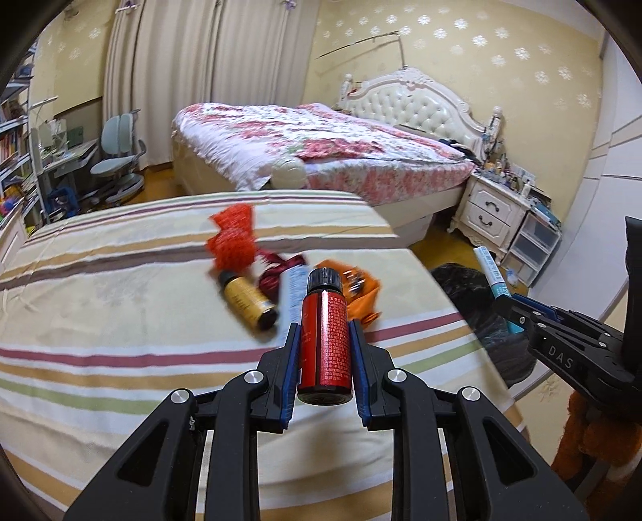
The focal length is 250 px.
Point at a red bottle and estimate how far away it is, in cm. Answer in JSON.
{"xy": [324, 345], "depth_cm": 10.0}
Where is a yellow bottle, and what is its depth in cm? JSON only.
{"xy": [250, 303], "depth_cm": 19.2}
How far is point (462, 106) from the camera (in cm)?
155.1
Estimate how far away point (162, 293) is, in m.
0.205
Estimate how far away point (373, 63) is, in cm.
201.2
